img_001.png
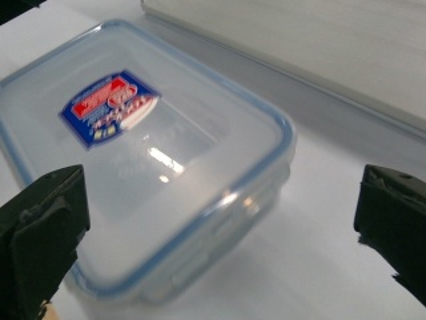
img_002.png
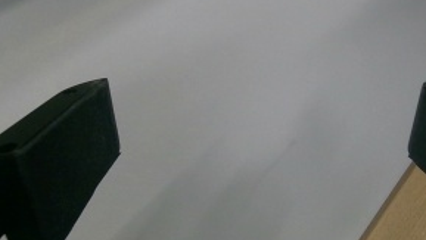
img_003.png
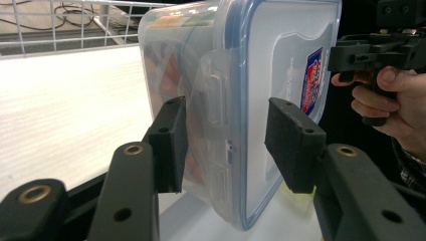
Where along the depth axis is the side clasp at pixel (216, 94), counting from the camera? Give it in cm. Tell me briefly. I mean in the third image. I'd say 10.5 centimeters.
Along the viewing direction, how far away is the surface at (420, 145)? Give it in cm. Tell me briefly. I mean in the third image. Depth: 26.1 centimeters.
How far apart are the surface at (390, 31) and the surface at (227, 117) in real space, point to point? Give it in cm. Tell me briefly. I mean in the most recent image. It comes to 26.6 centimeters.
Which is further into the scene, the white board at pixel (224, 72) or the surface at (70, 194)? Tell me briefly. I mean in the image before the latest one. The white board at pixel (224, 72) is further.
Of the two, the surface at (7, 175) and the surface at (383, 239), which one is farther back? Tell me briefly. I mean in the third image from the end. The surface at (7, 175).
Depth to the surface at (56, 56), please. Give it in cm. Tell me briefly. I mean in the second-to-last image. 17.1 centimeters from the camera.
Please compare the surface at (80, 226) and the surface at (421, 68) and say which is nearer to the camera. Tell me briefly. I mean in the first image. The surface at (80, 226) is closer.
